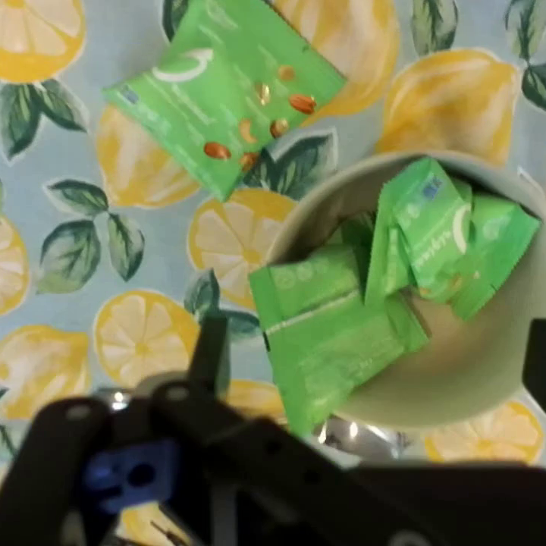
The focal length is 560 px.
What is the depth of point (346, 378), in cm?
28.8
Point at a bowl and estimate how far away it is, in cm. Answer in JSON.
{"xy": [447, 381], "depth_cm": 29.8}
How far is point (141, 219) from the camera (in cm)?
33.2
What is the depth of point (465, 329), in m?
0.314
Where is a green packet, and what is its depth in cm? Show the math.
Position in the image: (242, 80)
Endpoints: (173, 38), (276, 137)
Size in pixels = √((276 - 173)² + (137 - 38)²) = 143 px
Actual size ≈ 7.2 cm
Distance = focal length · actual size / size in pixels = 560 · 7.2 / 143 = 28.2 cm
